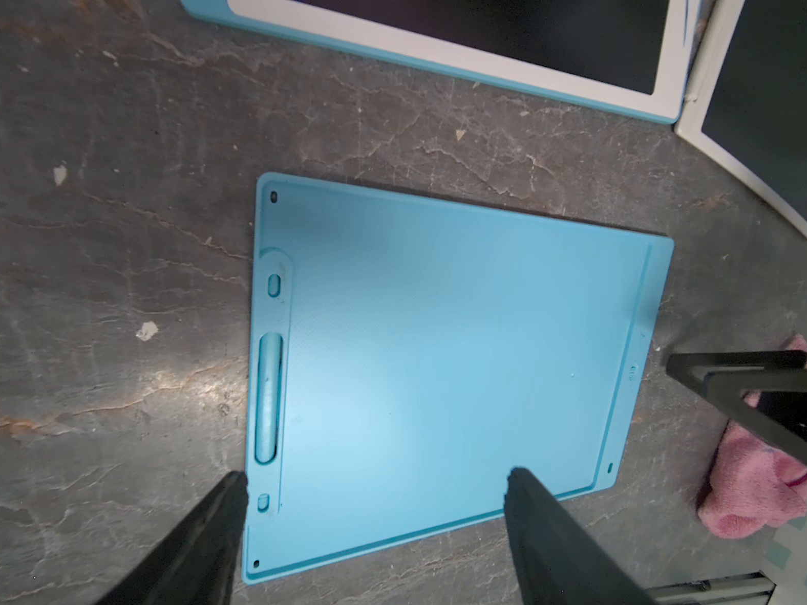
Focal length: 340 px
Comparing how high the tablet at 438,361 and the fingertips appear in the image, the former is higher.
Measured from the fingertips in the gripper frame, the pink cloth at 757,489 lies 35.7 cm right, 20.4 cm down and 14.8 cm forward.
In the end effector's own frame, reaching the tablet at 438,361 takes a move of 3.7 cm right, 3.0 cm down and 9.8 cm forward.
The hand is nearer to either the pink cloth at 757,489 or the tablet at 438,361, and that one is the tablet.
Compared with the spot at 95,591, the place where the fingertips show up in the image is higher.
